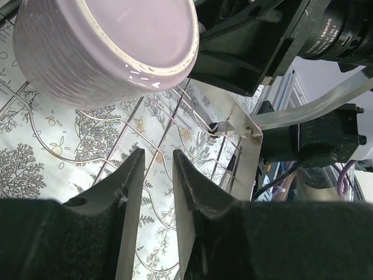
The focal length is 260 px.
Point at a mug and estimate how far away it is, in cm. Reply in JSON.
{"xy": [101, 27], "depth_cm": 11.8}
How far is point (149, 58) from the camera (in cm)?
13.5
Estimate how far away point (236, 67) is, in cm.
20.8
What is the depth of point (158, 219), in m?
0.292
